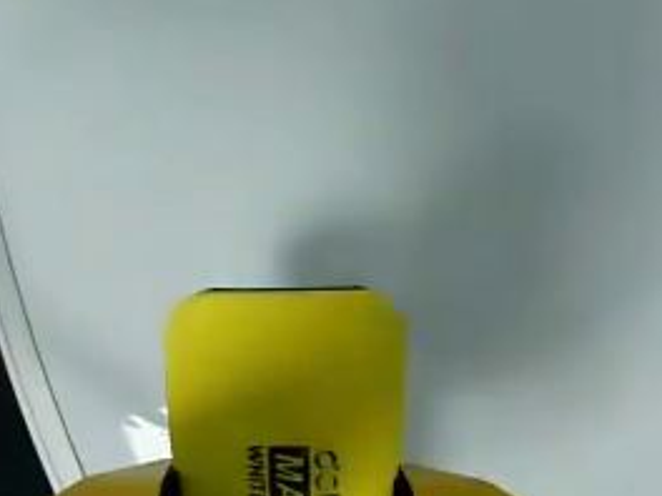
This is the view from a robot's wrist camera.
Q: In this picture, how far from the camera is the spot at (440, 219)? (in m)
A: About 0.185 meters.
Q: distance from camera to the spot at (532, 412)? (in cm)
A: Looks like 17.8 centimeters.
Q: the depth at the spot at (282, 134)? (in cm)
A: About 18.8 centimeters from the camera.
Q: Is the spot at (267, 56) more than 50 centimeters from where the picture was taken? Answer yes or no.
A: No.
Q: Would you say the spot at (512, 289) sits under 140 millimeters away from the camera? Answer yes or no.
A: No.
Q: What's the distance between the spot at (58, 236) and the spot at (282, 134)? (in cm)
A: Straight line: 9.5 centimeters.
